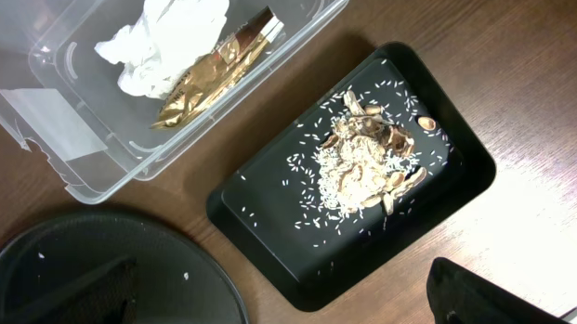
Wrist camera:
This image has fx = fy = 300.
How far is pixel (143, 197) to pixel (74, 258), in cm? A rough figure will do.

13 cm.

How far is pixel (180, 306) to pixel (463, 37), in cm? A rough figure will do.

47 cm.

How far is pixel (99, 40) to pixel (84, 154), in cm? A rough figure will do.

14 cm.

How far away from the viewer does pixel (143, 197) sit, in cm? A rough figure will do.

37 cm.

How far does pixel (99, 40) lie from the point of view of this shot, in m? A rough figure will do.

0.33 m.

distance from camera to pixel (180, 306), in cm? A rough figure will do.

40 cm.

